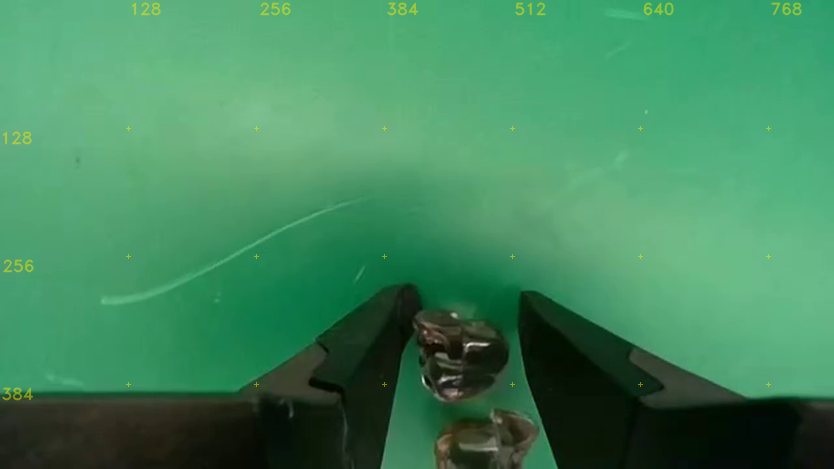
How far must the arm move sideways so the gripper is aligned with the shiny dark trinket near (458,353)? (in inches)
0.1 inches left to line up with the shiny dark trinket near (458,353).

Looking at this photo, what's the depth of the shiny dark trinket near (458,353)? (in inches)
About 3.7 inches from the camera.

